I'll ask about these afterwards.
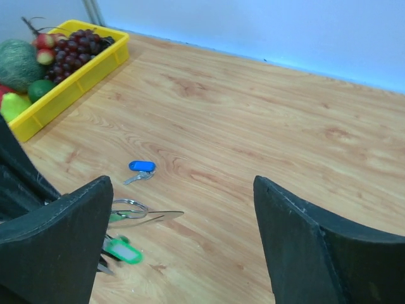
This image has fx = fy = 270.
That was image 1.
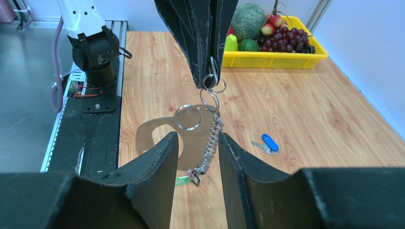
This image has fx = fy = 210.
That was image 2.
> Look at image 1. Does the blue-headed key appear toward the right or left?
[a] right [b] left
[b] left
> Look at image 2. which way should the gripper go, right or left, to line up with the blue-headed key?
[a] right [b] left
[a] right
